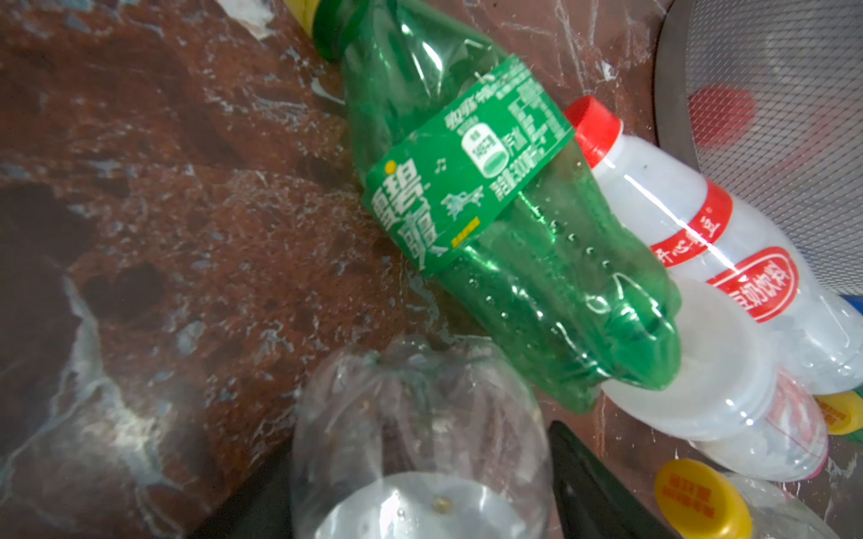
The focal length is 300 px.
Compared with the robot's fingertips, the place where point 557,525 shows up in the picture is lower.
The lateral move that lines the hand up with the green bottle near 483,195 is 0.016 m right.
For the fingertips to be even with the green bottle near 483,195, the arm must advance 0.023 m.
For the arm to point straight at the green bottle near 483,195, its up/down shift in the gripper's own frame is 0.067 m up.
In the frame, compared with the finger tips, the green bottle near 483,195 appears higher.
